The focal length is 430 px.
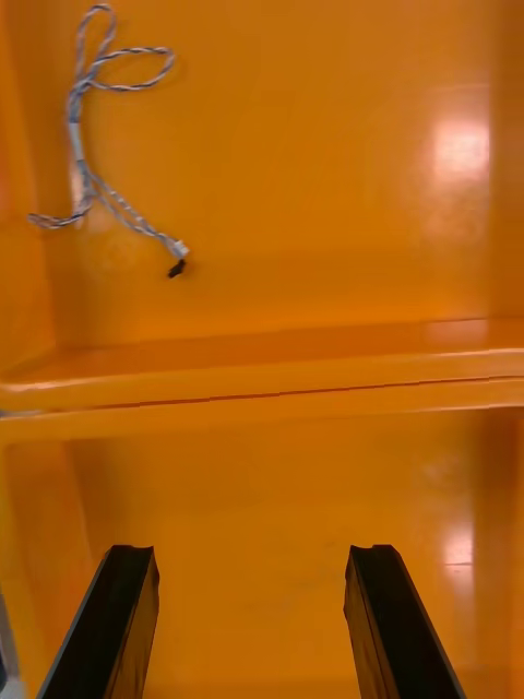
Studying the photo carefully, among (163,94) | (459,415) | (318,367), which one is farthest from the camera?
(459,415)

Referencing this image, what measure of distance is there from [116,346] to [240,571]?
0.593 ft

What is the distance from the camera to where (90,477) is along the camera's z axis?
29.1 centimetres

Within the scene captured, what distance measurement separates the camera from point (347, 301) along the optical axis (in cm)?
26.9

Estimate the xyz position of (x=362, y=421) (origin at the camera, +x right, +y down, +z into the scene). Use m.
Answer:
(0.072, 0.047, 0.283)

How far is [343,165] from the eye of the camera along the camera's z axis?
0.253 meters

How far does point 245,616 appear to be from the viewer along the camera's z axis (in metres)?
0.312

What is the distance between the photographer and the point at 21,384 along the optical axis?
0.699 ft

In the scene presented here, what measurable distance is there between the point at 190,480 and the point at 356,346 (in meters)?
0.146

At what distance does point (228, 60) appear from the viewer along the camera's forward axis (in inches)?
9.54

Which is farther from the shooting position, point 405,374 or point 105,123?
point 105,123

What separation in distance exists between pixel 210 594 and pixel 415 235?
28.2 centimetres

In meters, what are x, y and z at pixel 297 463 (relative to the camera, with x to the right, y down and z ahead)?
(0.030, 0.077, 0.289)

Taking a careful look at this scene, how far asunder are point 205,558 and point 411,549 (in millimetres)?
145

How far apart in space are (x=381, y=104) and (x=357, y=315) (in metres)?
0.123

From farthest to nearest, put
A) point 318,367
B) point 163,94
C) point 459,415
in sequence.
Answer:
point 459,415 → point 163,94 → point 318,367

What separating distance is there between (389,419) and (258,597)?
16.0 cm

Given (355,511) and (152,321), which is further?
(355,511)

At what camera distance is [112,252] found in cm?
26.3

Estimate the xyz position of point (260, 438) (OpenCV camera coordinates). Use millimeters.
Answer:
(5, 59, 286)

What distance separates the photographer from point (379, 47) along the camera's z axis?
241 millimetres

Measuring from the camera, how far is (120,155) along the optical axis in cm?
25.2

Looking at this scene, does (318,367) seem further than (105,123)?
No
